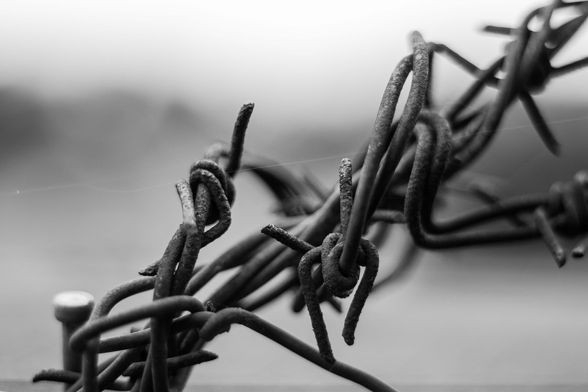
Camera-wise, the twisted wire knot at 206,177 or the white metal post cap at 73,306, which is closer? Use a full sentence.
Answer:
When the twisted wire knot at 206,177 and the white metal post cap at 73,306 are compared by distance to the camera, the closer is the twisted wire knot.
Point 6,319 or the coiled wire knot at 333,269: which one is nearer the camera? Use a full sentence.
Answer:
Comparing how far point 6,319 and the coiled wire knot at 333,269 are from the camera, the nearer is the coiled wire knot at 333,269.
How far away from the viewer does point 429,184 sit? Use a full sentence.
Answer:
By my estimate, point 429,184 is 16.7 cm from the camera.
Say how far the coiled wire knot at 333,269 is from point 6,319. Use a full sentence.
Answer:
The distance from the coiled wire knot at 333,269 to point 6,319 is 14.8 cm.
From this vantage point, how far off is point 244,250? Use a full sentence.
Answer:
The image puts point 244,250 at a depth of 19.4 cm.
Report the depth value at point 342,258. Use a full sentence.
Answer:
In this image, the depth of point 342,258 is roughly 15.4 cm.
